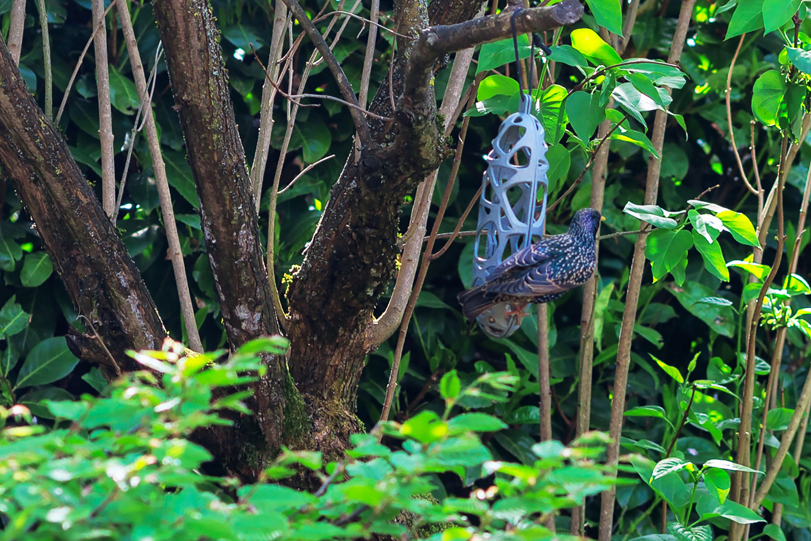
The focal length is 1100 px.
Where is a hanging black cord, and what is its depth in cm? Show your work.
Location: (516, 50)
Opposite edges: (513, 11), (521, 94)
Apparent size = √((521 − 513)² + (94 − 11)²) = 83 px
Actual size ≈ 9.3 cm
Depth = focal length × actual size ÷ apparent size = 1100 × 9.3 ÷ 83 = 123.3 cm
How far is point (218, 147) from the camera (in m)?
1.29
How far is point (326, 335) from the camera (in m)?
1.48
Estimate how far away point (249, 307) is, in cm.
135.0
